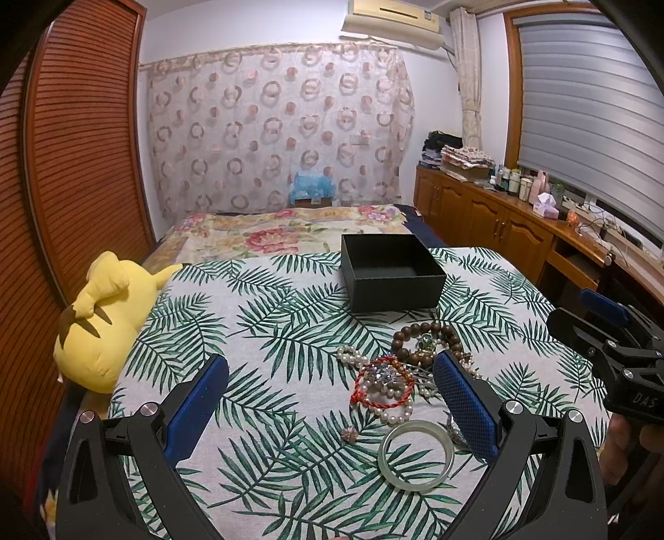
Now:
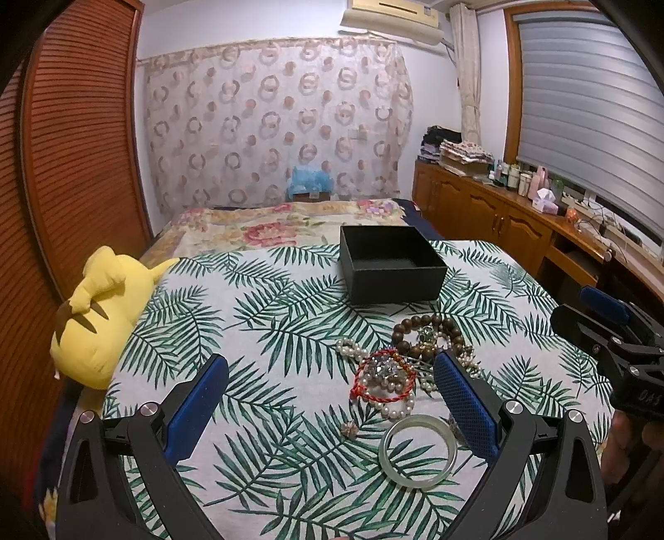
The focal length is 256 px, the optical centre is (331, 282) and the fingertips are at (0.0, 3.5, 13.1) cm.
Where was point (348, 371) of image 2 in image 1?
[349, 378]
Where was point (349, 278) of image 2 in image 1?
[350, 287]
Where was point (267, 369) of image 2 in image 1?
[270, 375]
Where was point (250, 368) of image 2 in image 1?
[253, 374]
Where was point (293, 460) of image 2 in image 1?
[295, 464]
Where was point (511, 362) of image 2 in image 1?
[509, 368]
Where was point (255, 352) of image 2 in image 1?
[257, 358]
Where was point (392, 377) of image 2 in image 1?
[391, 383]
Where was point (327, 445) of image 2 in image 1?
[328, 449]
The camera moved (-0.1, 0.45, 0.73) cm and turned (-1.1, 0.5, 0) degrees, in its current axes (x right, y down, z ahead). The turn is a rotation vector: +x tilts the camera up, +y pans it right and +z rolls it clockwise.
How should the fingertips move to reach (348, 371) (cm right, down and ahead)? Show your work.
Same point in image 1: (349, 378)
Lens distortion: small
Without the rotation = (349, 378) rotated by (1.1, -0.5, 0) degrees = (347, 372)
Parallax in x = 347 - 348 = -1 px, too small to triangulate
Depth ≈ 25.1 cm
Right of the camera ≈ 1.8 cm
Down from the camera ≈ 9.1 cm
Offset = (right, down, depth) - fingertips = (1.8, 9.1, 25.1) - (0.0, 3.5, 13.1) = (1.8, 5.6, 12.0) cm
Would closing now pinch that exact spot? no
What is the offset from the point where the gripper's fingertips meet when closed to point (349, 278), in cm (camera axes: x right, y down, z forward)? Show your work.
Same point in image 1: (350, 287)
Lens distortion: small
Without the rotation = (350, 287) rotated by (1.1, -0.5, 0) degrees = (348, 282)
Parallax in y = 282 - 278 = 4 px, too small to triangulate
Depth ≈ 33.0 cm
Right of the camera = (x - centre x) · depth / focal length = (349 - 331) · 33.0 / 256 = 2.3 cm
Down from the camera = (y - centre y) · depth / focal length = (278 - 282) · 33.0 / 256 = -0.5 cm
Offset = (right, down, depth) - fingertips = (2.3, -0.5, 33.0) - (0.0, 3.5, 13.1) = (2.3, -4.0, 19.9) cm
Would closing now pinch that exact spot? no
